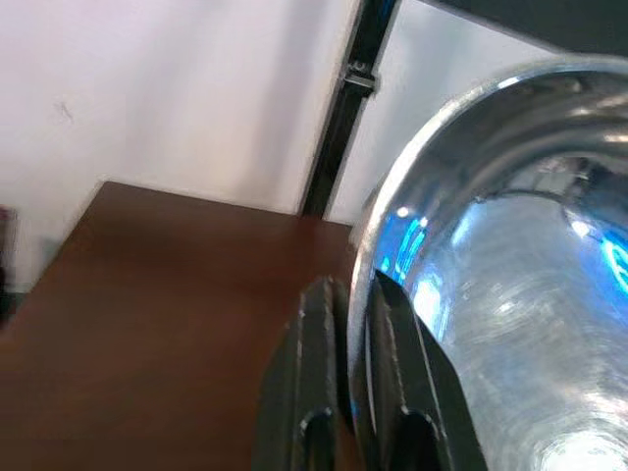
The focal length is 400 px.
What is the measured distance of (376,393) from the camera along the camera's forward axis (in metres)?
0.077

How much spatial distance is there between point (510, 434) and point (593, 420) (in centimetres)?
3.0

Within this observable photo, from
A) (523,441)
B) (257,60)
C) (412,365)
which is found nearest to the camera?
(412,365)

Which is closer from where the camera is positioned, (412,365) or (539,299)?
(412,365)

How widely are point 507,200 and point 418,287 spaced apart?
50mm

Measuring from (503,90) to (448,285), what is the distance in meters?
0.061

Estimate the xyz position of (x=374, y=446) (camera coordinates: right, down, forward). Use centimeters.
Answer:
(1.1, 4.1, 7.7)

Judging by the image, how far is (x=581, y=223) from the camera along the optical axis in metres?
0.151

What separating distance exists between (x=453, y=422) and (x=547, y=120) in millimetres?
108

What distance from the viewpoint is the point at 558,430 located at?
0.411 feet

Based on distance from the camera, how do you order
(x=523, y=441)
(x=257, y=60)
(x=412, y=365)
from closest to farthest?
(x=412, y=365), (x=523, y=441), (x=257, y=60)

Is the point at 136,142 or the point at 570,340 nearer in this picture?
the point at 570,340

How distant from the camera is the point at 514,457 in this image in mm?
119

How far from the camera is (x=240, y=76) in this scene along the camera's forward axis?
0.757 meters

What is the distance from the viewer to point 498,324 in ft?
0.441

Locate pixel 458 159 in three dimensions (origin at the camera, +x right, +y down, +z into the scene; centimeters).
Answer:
(4.4, -2.3, 12.4)

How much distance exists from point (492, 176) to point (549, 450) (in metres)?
0.089

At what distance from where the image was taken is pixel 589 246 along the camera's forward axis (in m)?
0.150

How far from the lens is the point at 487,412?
122 mm

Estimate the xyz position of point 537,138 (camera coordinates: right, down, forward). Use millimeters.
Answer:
(75, -33, 136)

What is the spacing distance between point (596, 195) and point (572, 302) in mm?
42

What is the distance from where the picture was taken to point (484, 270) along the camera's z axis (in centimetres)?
13.7

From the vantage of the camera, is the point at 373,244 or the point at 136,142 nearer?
the point at 373,244
